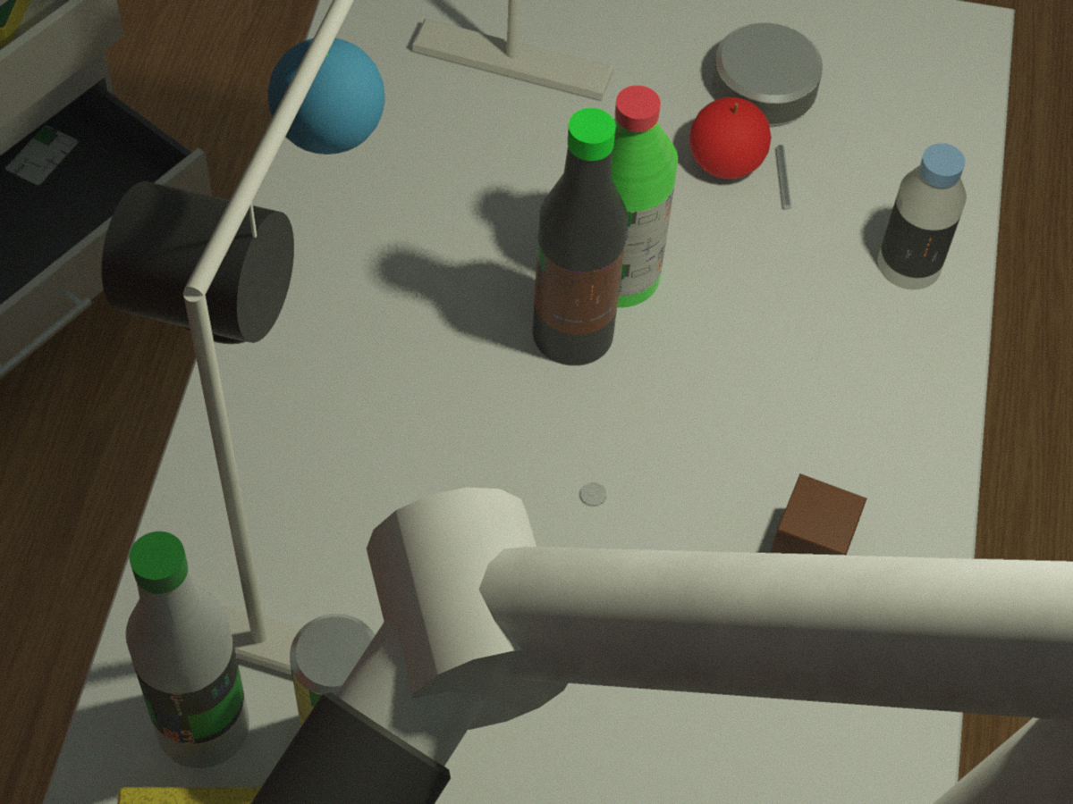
Depth-wise, of point x=503, y=660 and the cube near x=818, y=519, the nearer is point x=503, y=660.
The distance from the camera to the bottle near x=580, y=247 is 130 cm.
The coin near x=593, y=494 lies at roughly 136 cm from the camera.
The real-world distance between the cube near x=818, y=519 and the bottle near x=580, y=247 is approximately 24 cm.
Of point x=207, y=33 and point x=791, y=551, the shallower in depth is point x=791, y=551.
In terms of distance to the camera, between point x=614, y=230 and point x=409, y=49 the larger belongs to point x=409, y=49.
